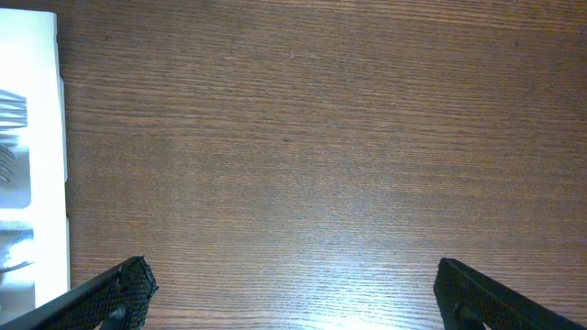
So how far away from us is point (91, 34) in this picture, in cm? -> 21.7 centimeters
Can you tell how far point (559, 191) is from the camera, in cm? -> 26.5 centimeters
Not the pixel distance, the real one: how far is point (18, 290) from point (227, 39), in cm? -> 24.6 centimeters
